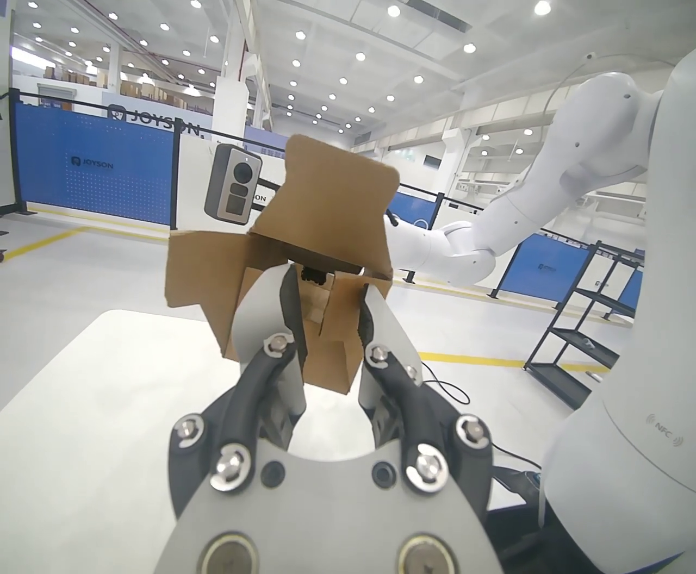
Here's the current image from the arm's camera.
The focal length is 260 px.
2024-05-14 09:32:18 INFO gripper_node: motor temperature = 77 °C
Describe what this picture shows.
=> A robot gripper is in front of a brown cardboard box in a bright industrial hall, with a white robot arm on the right and blue and white barrier panels behind.
How far does the carton at (x=327, y=217) lie from the point of view of this shot?
=> 0.10 metres
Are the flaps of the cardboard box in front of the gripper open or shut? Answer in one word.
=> Open
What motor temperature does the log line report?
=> 77 °C
